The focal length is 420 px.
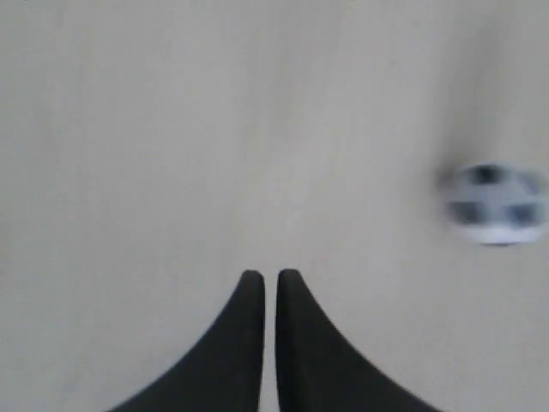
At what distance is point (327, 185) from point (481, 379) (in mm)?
140

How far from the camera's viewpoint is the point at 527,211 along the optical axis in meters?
0.201

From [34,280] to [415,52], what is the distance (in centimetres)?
15.0

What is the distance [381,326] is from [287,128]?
9.4 centimetres

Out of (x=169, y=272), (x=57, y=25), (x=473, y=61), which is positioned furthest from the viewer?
(x=473, y=61)

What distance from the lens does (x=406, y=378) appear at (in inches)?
7.46

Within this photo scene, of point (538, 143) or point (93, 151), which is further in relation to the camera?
point (538, 143)

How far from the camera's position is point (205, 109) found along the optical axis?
0.432 feet

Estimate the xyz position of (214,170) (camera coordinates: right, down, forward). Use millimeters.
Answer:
(-19, -6, 136)

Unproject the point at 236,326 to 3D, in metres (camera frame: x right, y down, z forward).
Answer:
(-0.007, 0.028, 0.086)

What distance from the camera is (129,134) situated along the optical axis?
12.4 centimetres

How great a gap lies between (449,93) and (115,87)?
12.7 centimetres

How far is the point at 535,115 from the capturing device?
19.6 cm

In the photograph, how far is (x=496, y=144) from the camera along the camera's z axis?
0.188 m

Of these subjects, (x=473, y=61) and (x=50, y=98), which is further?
(x=473, y=61)

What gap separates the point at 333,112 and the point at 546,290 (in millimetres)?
162

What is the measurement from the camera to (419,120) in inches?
6.61

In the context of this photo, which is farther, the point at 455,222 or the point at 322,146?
the point at 455,222

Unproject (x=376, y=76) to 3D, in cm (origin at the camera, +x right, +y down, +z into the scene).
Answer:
(3.8, -4.1, 15.6)

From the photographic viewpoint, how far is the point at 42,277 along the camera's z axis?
121 millimetres

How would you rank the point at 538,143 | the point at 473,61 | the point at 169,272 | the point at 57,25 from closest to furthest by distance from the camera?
the point at 57,25, the point at 169,272, the point at 473,61, the point at 538,143

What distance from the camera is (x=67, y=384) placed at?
5.11 inches

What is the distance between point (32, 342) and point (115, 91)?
7.6cm
